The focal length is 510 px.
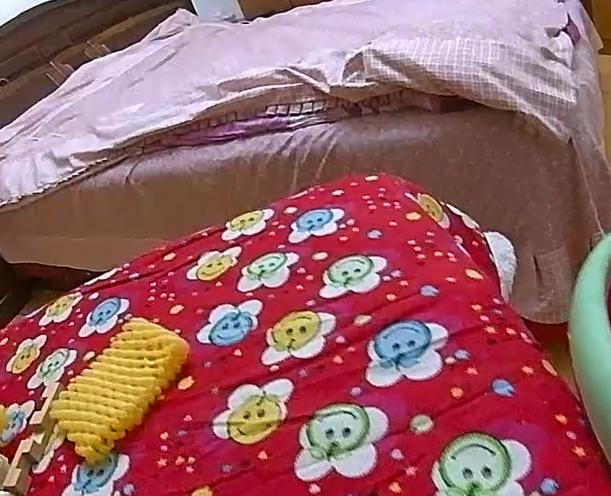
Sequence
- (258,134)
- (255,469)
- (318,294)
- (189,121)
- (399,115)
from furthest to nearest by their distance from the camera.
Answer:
(189,121)
(258,134)
(399,115)
(318,294)
(255,469)

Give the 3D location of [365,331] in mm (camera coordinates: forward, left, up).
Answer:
(239, -29, -39)

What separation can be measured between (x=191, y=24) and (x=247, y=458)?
2886 mm

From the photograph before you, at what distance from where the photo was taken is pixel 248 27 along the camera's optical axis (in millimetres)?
2218

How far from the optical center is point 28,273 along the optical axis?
1698 millimetres

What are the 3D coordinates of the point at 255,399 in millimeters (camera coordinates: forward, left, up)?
(224, 23, -69)

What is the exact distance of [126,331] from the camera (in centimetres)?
28.0

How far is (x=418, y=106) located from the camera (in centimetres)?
76.9

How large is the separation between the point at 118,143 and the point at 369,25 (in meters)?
0.71

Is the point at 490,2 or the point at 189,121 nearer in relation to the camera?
the point at 189,121

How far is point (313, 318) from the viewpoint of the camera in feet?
0.85

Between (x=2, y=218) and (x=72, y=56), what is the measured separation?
44.77 inches

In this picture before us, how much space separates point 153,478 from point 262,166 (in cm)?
76.0

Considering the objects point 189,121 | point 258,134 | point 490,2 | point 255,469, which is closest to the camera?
point 255,469

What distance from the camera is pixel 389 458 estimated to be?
0.577 ft

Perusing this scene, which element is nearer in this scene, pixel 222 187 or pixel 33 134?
pixel 222 187

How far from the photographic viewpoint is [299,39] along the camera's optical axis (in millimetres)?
1427

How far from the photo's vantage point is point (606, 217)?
0.68 metres

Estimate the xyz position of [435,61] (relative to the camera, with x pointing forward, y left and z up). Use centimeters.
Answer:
(70.6, -18.7, 28.7)

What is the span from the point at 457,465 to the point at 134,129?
3.781ft

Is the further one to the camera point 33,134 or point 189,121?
point 33,134

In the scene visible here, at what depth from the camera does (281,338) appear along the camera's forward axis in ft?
0.83

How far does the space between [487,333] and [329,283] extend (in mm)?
100
